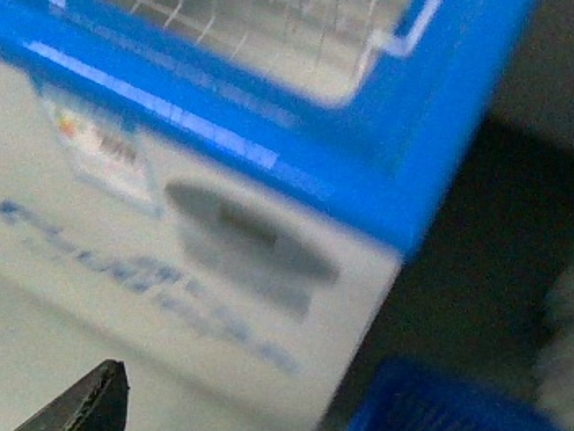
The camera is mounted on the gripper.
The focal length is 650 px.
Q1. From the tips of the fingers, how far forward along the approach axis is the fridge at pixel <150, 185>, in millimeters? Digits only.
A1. 183

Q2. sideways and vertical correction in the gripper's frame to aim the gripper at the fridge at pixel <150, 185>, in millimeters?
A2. left 89; down 52

